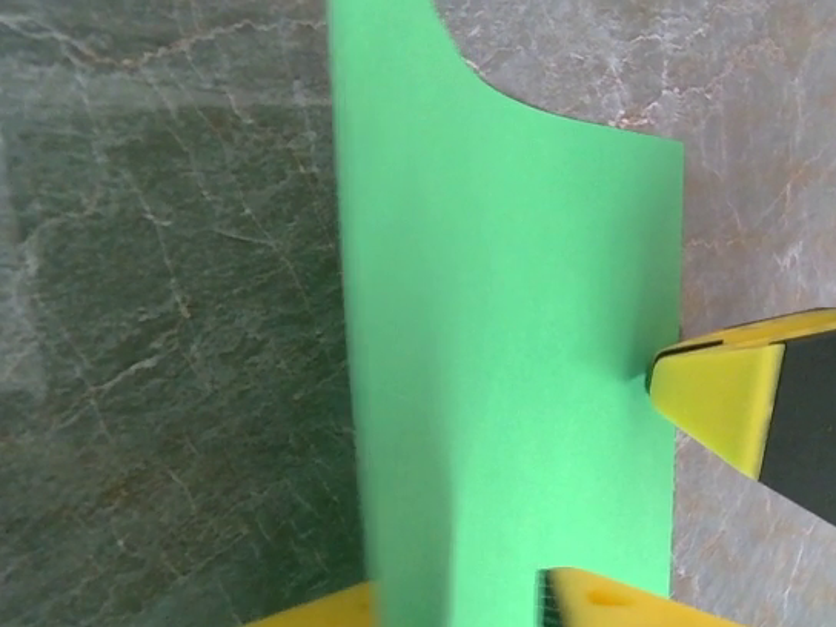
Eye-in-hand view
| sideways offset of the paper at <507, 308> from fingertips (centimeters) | right 0.3 |
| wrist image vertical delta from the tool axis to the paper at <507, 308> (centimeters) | up 2.3 |
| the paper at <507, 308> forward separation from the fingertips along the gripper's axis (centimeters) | 6.7 |
